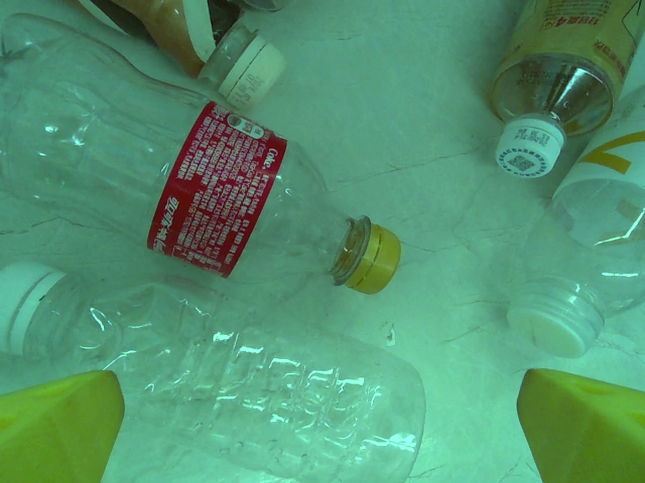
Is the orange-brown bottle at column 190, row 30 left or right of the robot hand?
Left
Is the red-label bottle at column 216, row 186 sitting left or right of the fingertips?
Left
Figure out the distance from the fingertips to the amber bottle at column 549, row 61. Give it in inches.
Roughly 8.1 inches
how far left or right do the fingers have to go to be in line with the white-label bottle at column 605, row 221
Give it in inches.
Right 5.8 inches
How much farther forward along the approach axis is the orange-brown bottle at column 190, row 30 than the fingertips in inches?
Roughly 4.4 inches
